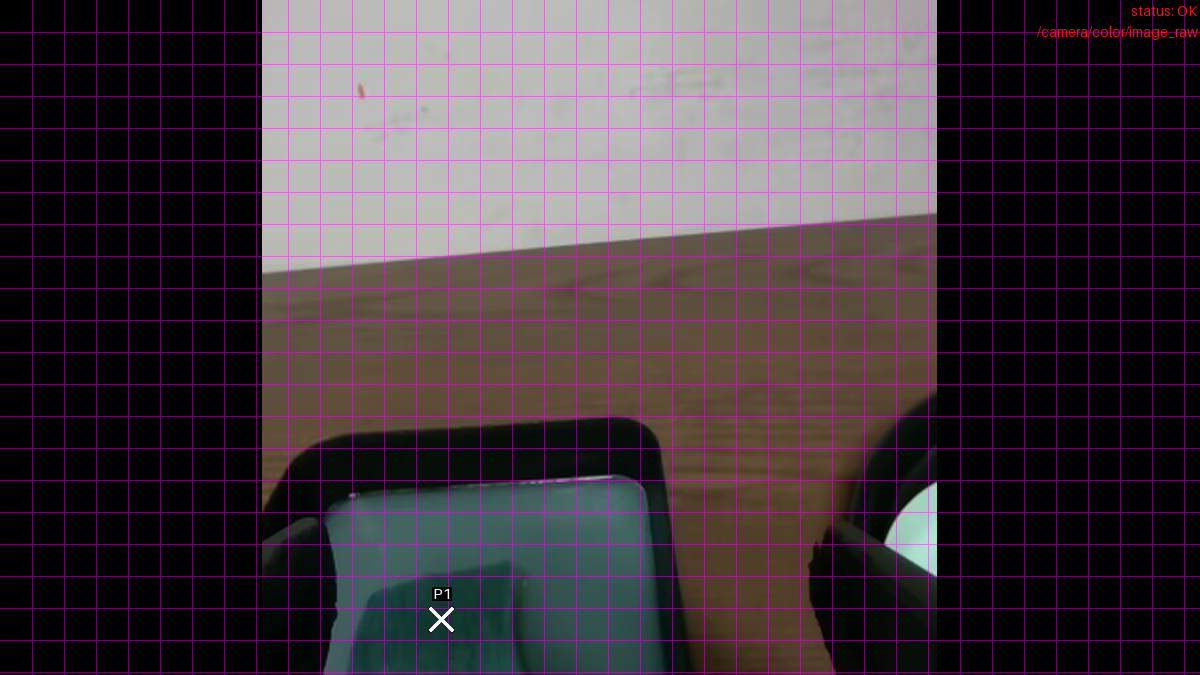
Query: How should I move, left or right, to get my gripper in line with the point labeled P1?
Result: left
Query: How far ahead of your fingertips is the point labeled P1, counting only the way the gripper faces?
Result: 9.9 centimetres
